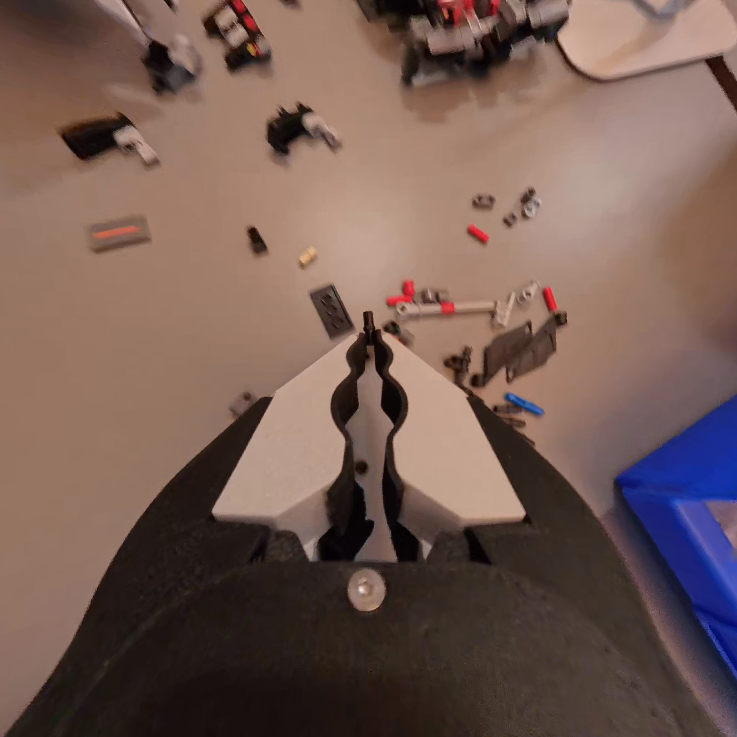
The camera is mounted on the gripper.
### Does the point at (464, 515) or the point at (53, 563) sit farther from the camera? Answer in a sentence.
Comparing how far the point at (464, 515) and the point at (53, 563) are from the camera, the farther is the point at (53, 563).

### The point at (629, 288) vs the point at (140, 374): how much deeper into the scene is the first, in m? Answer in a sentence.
Behind the point at (140, 374), at a greater camera distance, sits the point at (629, 288), by 0.038m.

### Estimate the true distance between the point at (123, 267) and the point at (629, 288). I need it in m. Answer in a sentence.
Taking depth into account, the point at (123, 267) and the point at (629, 288) are 0.327m apart.

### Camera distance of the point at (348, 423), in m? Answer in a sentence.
Measured from the camera, the point at (348, 423) is 0.188m away.

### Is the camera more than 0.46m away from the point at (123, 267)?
no

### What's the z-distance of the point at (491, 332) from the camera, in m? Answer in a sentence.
The camera sees the point at (491, 332) at a depth of 0.207m.

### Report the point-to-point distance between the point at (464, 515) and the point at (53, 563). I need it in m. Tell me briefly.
Straight-line distance, the point at (464, 515) to the point at (53, 563): 0.212m.

